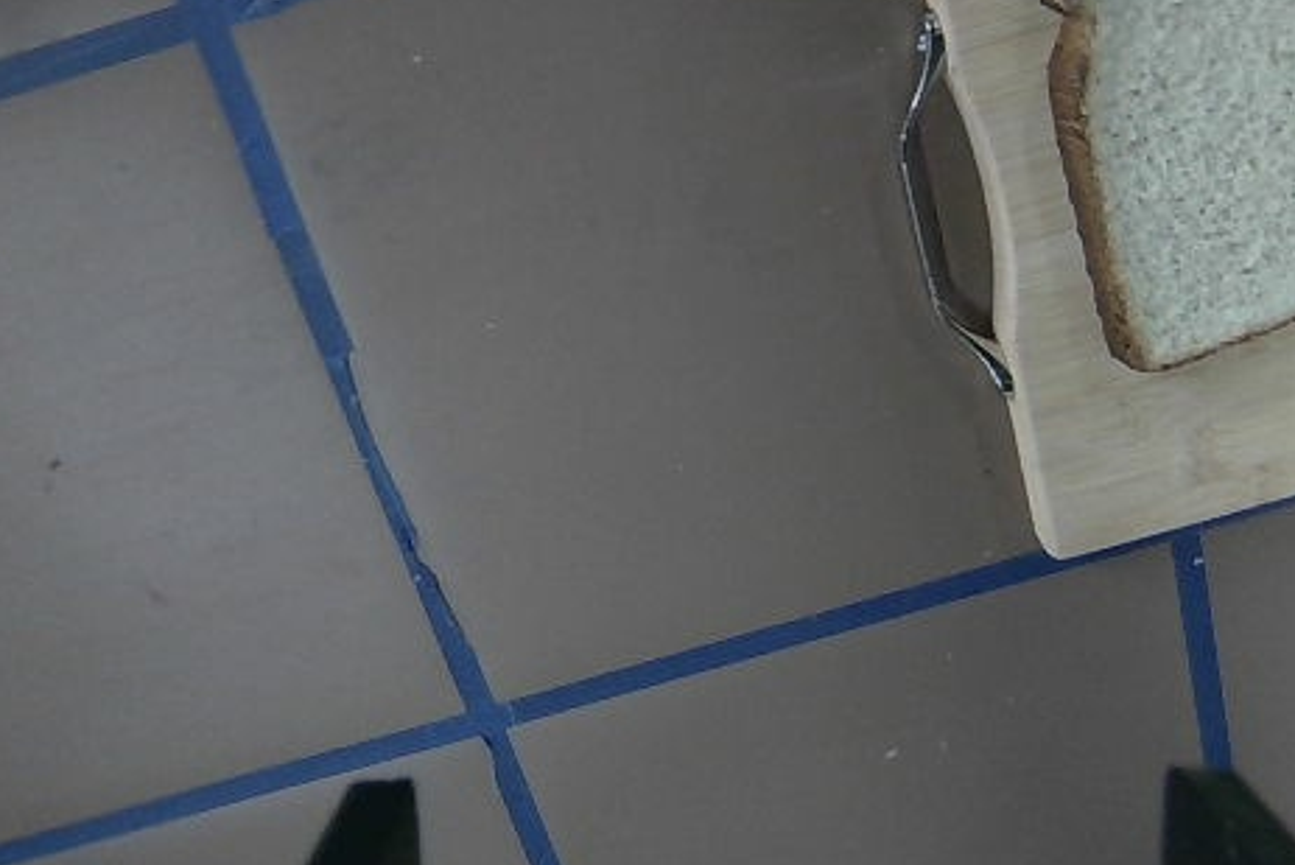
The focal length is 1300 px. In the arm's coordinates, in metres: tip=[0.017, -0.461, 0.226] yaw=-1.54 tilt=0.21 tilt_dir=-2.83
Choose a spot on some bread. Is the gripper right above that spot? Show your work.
Bread: at (1251, 65)
Spot straight below the gripper: (679, 290)
Gap right in the image ≈ 0.152 m
Gap up in the image ≈ 0.063 m
Image right, in the arm's axes = (cos(yaw), sin(yaw)) = (cos(-1.54), sin(-1.54)) = (0.031, -1.000)
Image up, in the arm's axes = (-sin(yaw), cos(yaw)) = (1.000, 0.031)
Move = gap right × image right + gap up × image up = 0.152 × (0.031, -1.000) + 0.063 × (1.000, 0.031) = (0.068, -0.150) m
Target = tip + move = (0.017, -0.461) + (0.068, -0.150) = (0.085, -0.611) m
Distance to move = √(0.068² + (-0.150)²) = 0.165 m
Lined up (within 0.02 m)? 0.165 ≥ 0.02, so no
